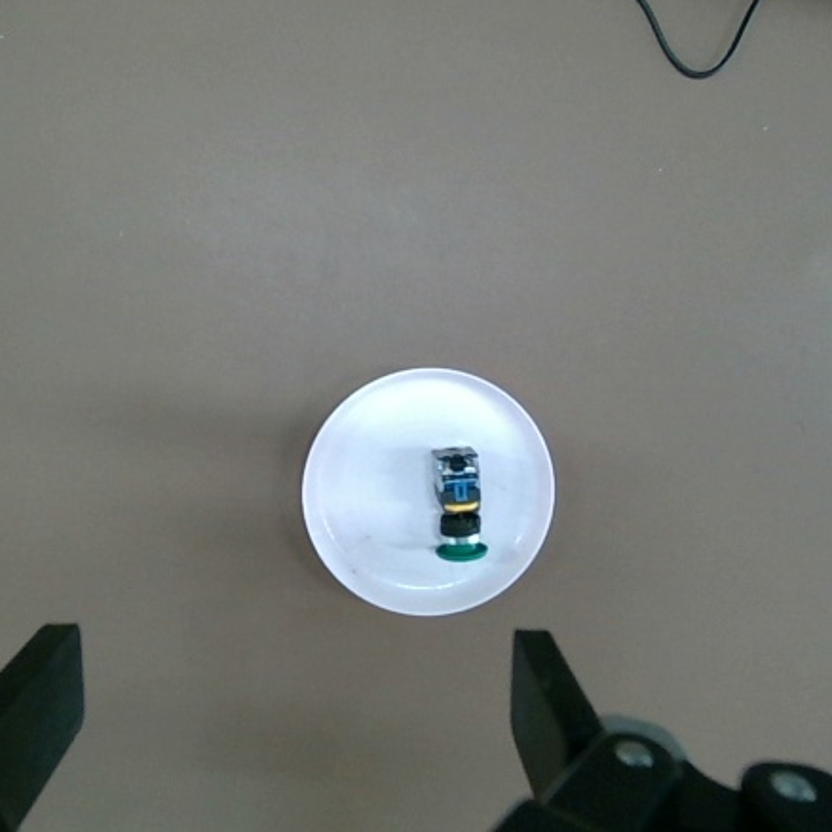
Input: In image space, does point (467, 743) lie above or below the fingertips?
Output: below
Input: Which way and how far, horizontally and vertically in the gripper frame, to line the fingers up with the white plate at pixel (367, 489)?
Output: right by 26 millimeters, down by 67 millimeters
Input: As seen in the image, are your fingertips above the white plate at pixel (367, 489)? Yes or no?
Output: no
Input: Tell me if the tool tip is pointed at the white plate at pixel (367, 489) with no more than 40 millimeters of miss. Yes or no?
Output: no
